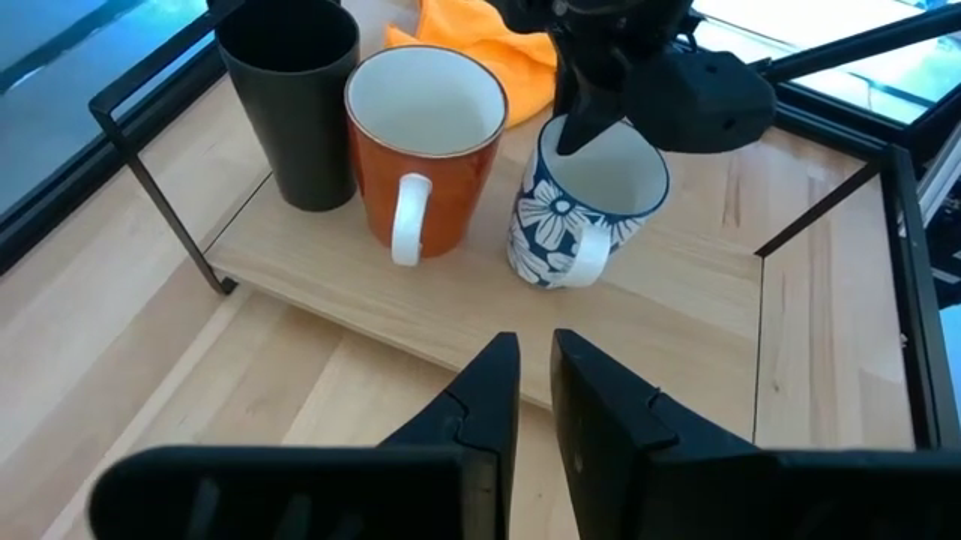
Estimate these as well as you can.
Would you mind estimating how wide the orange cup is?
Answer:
Looks like 0.085 m.
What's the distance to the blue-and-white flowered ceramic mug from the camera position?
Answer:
The blue-and-white flowered ceramic mug sits about 0.307 m away.
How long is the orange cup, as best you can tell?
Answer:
I'd put the orange cup at 0.138 m.
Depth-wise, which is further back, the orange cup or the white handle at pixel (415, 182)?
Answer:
The orange cup is the farther one.
